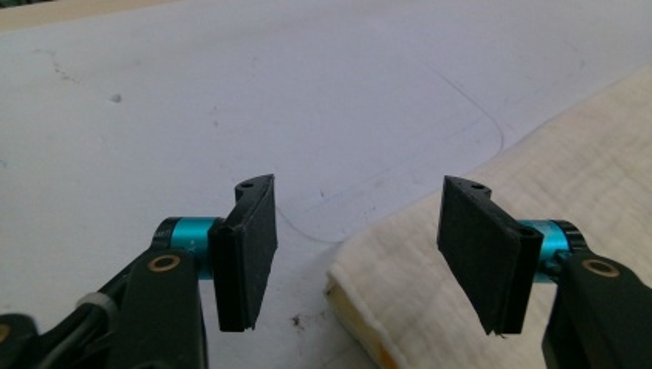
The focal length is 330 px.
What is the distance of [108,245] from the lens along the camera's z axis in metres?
0.136

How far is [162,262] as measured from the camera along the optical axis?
67 millimetres

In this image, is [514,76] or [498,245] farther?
[514,76]

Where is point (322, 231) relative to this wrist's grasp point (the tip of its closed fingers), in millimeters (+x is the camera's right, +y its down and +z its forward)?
(-11, 13, 36)

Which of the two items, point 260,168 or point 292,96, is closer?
point 260,168

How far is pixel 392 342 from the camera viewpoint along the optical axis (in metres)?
0.109

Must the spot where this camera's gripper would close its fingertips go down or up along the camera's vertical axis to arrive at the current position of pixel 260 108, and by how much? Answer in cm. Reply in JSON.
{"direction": "up", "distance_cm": 5.1}

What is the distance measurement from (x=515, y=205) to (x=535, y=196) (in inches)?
0.58

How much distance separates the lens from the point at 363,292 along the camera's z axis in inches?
4.56

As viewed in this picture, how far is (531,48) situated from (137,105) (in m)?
0.285

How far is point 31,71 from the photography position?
19.2 cm

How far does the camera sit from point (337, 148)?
7.04 inches

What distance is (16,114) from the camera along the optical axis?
0.563 ft

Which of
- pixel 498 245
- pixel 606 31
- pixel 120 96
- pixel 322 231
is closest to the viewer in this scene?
pixel 498 245

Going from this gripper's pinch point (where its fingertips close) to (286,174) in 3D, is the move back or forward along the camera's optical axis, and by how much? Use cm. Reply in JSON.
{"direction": "forward", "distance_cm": 5.2}

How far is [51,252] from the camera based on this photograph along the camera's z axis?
13.2 cm

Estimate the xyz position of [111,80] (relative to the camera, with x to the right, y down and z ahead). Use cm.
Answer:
(-12.5, -6.1, 19.3)

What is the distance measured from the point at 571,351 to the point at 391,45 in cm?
22.5

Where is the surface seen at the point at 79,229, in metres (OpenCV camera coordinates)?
(-0.103, 0.019, 0.138)

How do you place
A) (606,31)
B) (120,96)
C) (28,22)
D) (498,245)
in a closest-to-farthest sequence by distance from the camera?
(498,245)
(120,96)
(28,22)
(606,31)

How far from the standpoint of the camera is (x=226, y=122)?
0.182 meters

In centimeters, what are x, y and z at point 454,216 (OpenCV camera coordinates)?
(3.6, 0.9, 9.5)

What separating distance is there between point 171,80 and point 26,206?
0.321ft

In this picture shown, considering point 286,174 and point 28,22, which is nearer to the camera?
point 286,174

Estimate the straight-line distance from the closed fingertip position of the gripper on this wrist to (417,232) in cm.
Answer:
2.5

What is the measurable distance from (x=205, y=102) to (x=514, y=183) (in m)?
0.172

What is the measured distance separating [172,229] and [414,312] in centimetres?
8.3
